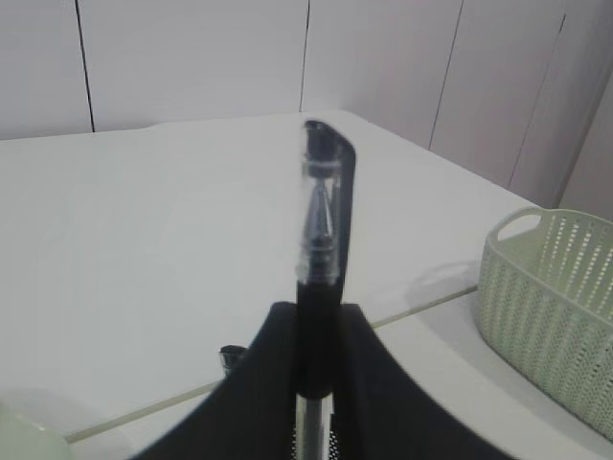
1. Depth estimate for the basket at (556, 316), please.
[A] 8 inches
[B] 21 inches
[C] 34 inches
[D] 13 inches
[D]
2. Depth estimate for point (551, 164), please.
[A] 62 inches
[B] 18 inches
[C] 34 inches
[A]
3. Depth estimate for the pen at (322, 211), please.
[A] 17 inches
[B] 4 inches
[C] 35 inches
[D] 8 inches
[B]
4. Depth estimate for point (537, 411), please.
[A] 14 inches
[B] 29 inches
[A]
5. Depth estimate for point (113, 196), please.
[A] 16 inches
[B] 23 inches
[B]
